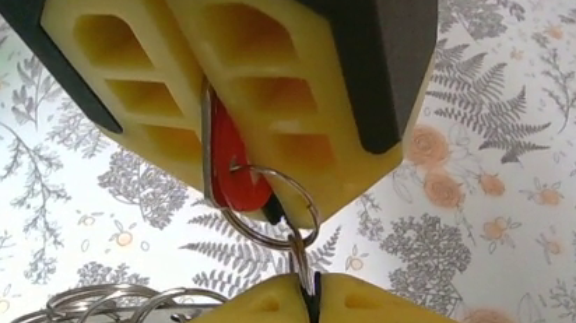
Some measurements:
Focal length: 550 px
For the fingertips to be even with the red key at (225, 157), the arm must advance 0.8 cm.
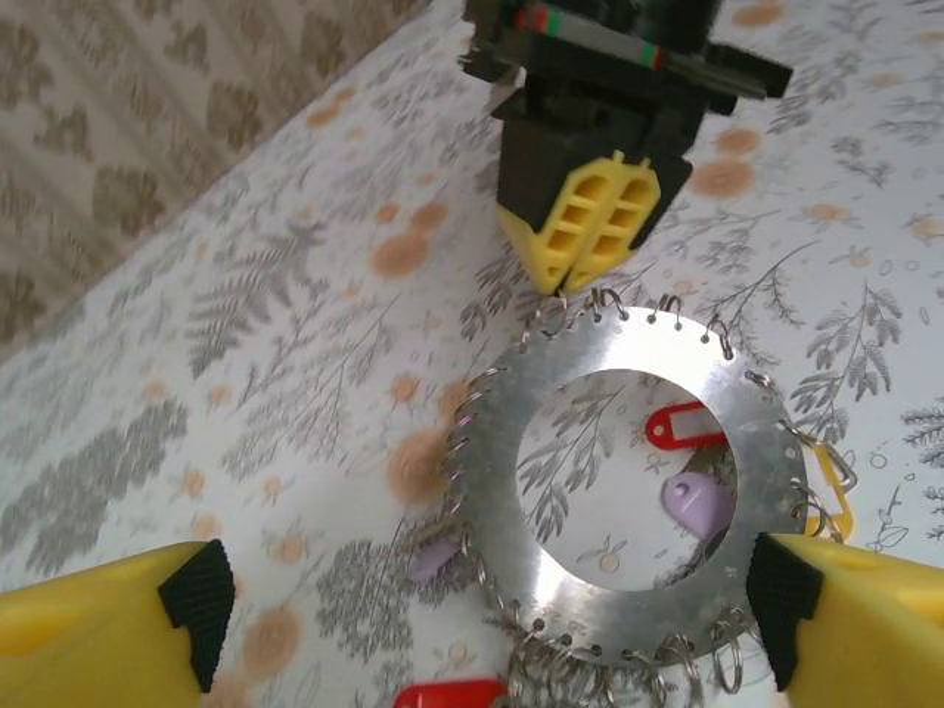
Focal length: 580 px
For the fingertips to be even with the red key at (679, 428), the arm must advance 15.8 cm.
